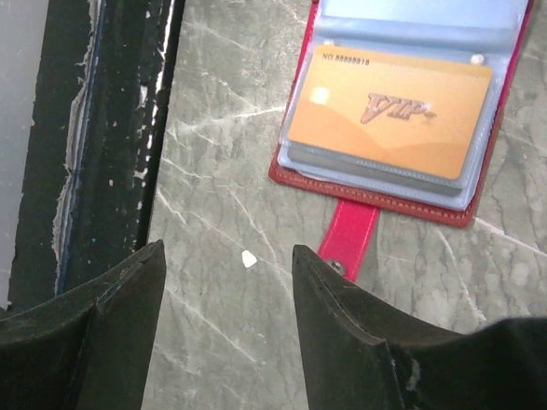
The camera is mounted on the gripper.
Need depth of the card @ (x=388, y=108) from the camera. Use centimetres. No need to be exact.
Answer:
around 20 cm
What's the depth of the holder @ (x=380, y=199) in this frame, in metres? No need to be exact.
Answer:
around 0.21 m
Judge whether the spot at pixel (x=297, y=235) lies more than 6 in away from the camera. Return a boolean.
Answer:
true
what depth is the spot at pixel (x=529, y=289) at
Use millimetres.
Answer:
around 189 mm
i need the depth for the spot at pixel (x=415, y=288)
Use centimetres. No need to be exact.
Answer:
around 21 cm
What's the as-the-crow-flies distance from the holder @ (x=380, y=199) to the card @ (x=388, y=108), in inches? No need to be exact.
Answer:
around 2 in
